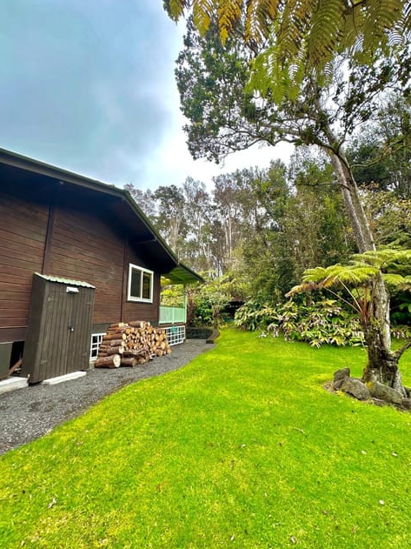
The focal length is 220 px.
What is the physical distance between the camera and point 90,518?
5.04ft

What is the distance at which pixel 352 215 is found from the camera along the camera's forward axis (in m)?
5.69

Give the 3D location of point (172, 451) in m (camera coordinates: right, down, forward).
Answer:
(-0.34, 1.80, 2.23)

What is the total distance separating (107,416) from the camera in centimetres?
294

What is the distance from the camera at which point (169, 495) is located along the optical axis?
1.72 metres

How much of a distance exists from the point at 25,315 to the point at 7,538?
4049 millimetres

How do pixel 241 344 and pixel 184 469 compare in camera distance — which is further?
pixel 241 344

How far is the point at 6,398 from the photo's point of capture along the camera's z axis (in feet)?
11.6

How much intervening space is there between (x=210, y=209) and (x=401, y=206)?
1678cm

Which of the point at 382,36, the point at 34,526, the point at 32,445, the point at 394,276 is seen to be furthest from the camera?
the point at 394,276

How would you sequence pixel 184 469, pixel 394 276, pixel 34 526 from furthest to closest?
pixel 394 276 > pixel 184 469 > pixel 34 526

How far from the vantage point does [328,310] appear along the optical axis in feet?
26.6

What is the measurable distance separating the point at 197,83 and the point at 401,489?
10973 mm

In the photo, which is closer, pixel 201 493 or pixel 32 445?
pixel 201 493

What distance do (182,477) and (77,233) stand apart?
232 inches

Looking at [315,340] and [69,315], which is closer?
[69,315]

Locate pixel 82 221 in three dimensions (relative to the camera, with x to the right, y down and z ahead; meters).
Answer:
(-3.39, -1.47, 6.06)

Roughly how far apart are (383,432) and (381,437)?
4.6 inches

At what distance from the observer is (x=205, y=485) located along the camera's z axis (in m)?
1.81

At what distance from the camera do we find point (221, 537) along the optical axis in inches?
55.6

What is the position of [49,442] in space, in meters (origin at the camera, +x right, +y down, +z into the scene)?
(-1.71, 1.83, 2.38)

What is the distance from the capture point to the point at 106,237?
22.6ft

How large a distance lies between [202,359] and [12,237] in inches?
210
